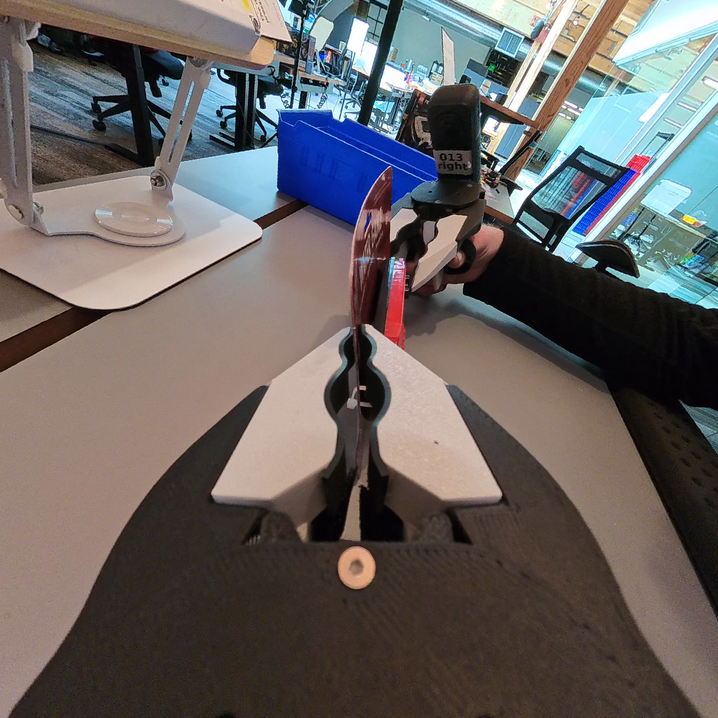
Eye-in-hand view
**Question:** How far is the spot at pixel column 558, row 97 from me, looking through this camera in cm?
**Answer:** around 297.0 cm

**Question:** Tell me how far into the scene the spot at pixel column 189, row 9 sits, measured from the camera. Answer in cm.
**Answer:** around 20.0 cm

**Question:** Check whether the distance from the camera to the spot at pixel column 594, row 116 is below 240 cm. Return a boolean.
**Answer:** false

